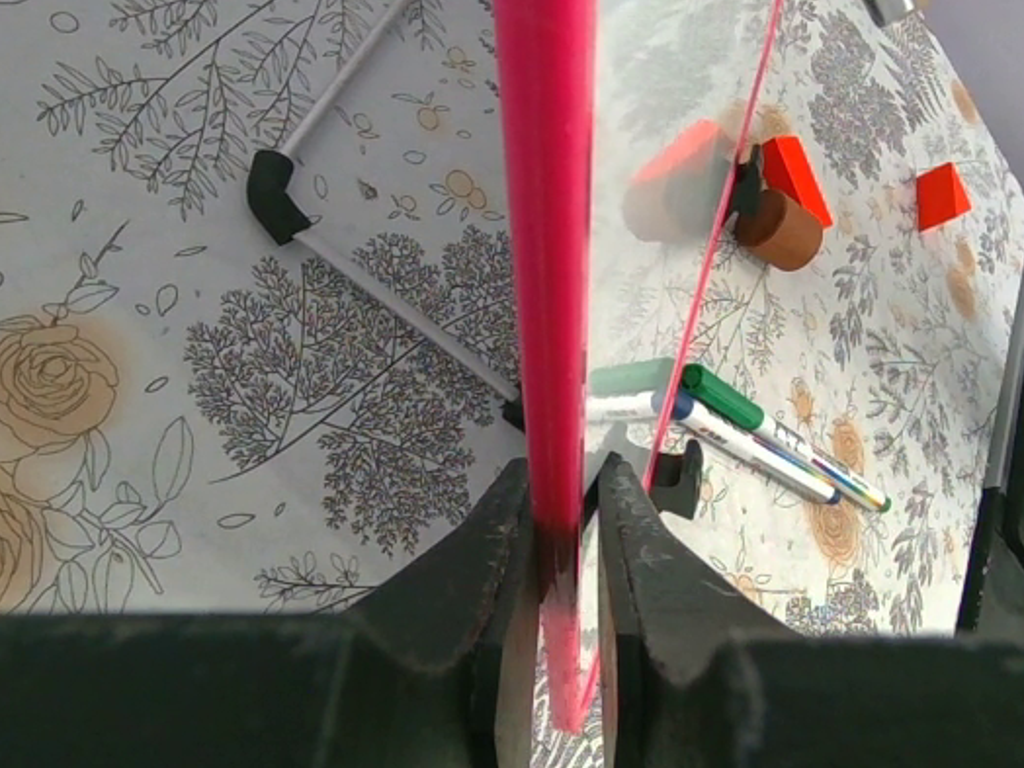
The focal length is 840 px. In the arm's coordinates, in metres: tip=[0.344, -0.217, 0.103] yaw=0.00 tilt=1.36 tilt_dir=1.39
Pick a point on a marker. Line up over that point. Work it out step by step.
Marker: pixel (696, 419)
Spot straight below the gripper: (331, 561)
Error right in the image ≈ 0.134 m
Error up in the image ≈ 0.071 m
Image right, in the arm's axes = (cos(yaw), sin(yaw)) = (cos(0.00), sin(0.00)) = (1.000, 0.000)
Image up, in the arm's axes = (-sin(yaw), cos(yaw)) = (0.000, 1.000)
Move = error right · image right + error up · image up = 0.134 · (1.000, 0.000) + 0.071 · (0.000, 1.000) = (0.134, 0.071) m
Goal = tip + move = (0.344, -0.217) + (0.134, 0.071) = (0.478, -0.146) m
Length of the move = √(0.134² + 0.071²) = 0.152 m
Already lined up (within 0.02 m)? 0.152 ≥ 0.02, so no
